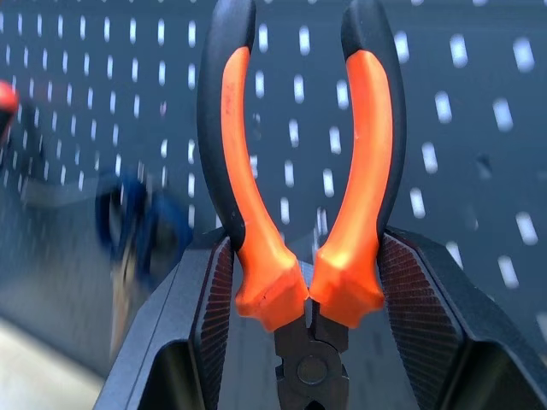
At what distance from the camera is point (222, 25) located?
8.1cm

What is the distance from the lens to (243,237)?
0.087 meters

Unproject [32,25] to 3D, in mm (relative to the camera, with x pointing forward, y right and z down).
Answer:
(217, -154, -117)

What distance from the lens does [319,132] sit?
0.154 meters

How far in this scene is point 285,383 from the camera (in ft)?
0.316

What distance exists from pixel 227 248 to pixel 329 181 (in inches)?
3.18

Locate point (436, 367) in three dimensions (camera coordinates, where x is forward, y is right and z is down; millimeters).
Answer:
(67, 33, 33)

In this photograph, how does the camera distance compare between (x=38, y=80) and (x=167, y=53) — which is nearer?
(x=167, y=53)

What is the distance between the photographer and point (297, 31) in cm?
15.1

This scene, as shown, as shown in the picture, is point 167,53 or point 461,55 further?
point 167,53

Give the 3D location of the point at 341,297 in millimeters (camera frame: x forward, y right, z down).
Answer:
(88, 19, 24)

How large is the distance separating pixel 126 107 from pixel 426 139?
0.162 m

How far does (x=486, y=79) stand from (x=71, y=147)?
23.8cm

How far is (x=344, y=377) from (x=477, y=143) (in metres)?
0.102

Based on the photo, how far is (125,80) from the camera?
194 mm

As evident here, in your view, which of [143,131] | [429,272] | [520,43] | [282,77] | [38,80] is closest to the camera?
[429,272]

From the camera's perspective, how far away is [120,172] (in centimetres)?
20.8

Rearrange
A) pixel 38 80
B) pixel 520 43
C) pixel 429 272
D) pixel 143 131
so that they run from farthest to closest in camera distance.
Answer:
1. pixel 38 80
2. pixel 143 131
3. pixel 520 43
4. pixel 429 272

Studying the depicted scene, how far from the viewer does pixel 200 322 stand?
6.3 centimetres

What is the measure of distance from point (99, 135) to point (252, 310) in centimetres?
17.4

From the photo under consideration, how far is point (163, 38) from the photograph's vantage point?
17.9 centimetres

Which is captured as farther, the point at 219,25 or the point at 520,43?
the point at 520,43

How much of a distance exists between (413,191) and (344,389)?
8.5 centimetres
